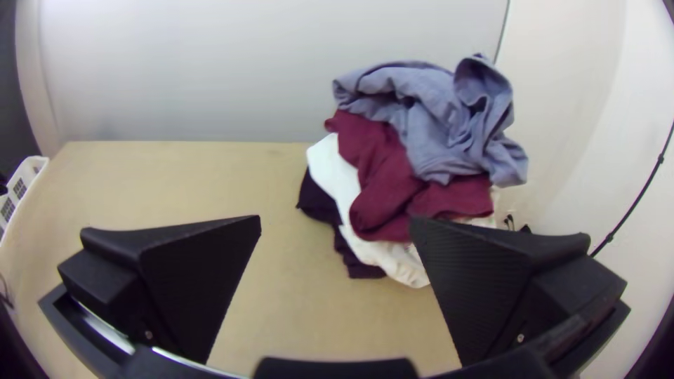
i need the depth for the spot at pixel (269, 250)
About 34.5 cm.
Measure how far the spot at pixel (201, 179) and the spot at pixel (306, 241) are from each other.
About 26.2 cm.
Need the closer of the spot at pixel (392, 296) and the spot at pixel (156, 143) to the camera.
The spot at pixel (392, 296).
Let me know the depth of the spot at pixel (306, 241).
About 36.7 cm.
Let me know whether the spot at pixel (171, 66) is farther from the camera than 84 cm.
No.
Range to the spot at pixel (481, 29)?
About 51.8 cm.
